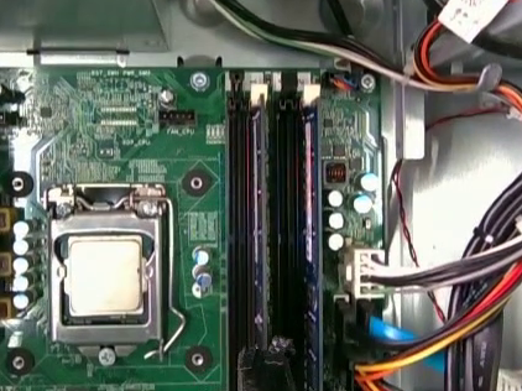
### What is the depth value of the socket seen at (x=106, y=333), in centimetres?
~20.2 centimetres

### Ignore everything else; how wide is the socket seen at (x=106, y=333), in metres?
~0.052 metres

